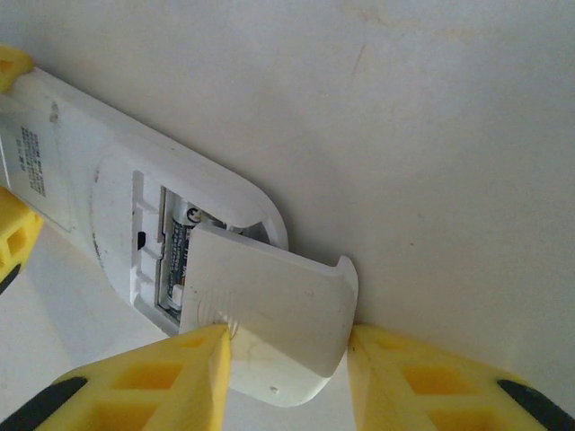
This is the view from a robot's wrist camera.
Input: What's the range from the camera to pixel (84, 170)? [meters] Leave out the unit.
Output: 0.11
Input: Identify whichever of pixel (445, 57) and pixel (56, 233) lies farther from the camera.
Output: pixel (56, 233)
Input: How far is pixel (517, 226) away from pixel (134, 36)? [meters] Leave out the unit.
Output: 0.11
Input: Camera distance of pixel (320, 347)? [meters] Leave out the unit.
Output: 0.08
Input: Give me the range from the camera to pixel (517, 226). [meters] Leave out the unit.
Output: 0.06
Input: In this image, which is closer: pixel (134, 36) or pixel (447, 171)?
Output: pixel (447, 171)
